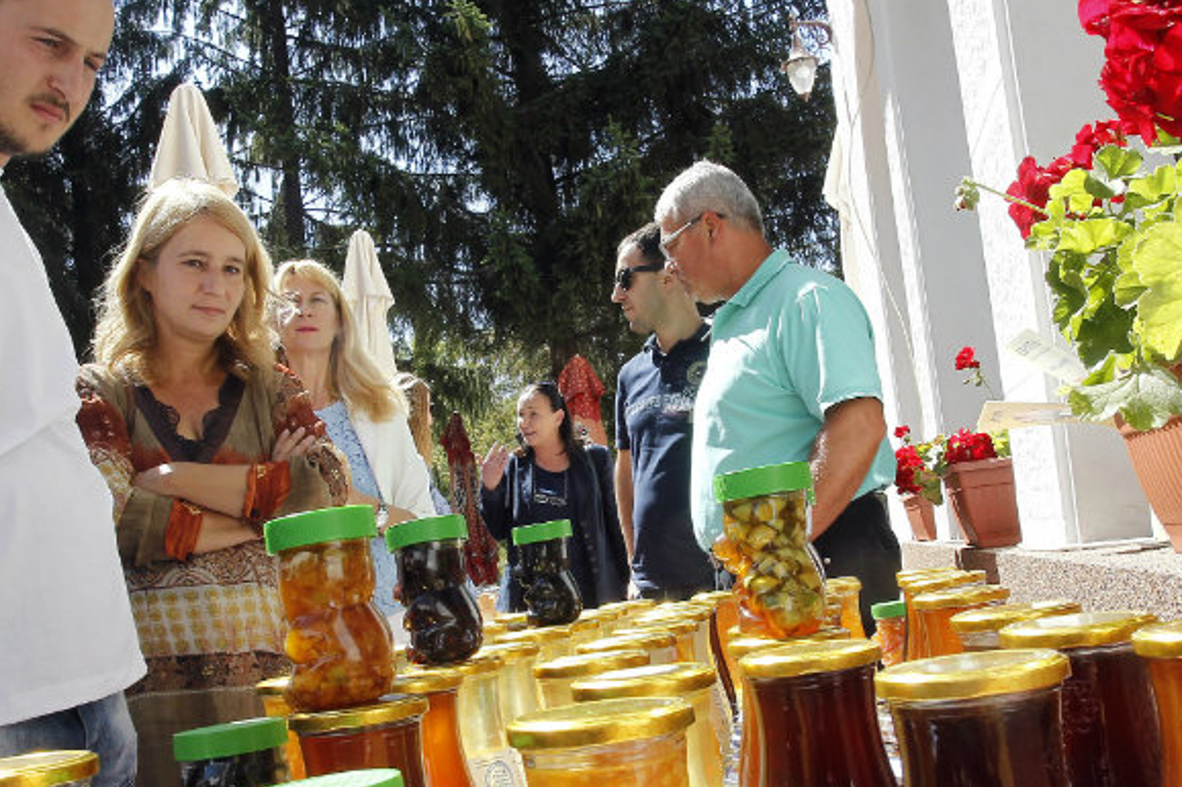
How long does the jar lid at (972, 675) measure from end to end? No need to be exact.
86 millimetres
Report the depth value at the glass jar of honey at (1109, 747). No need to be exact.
811 millimetres
